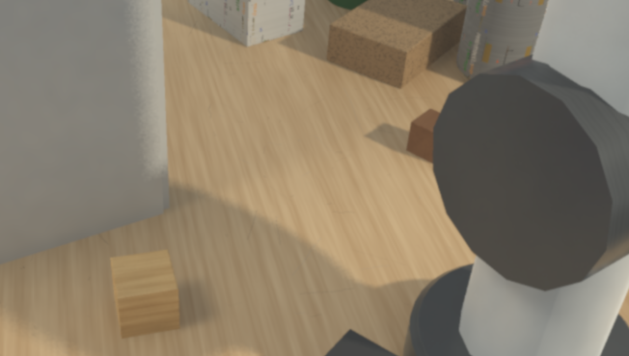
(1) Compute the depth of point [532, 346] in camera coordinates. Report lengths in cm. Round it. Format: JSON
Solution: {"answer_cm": 39}
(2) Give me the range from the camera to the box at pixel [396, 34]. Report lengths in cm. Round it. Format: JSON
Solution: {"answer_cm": 69}
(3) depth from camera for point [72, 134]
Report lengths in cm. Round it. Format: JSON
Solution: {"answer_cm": 47}
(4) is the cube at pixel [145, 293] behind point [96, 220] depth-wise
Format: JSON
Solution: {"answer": false}
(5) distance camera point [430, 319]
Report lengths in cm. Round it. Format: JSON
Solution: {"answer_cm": 43}
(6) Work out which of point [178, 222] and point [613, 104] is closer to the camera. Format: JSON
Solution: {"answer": "point [613, 104]"}
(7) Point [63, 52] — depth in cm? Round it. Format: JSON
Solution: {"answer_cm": 44}
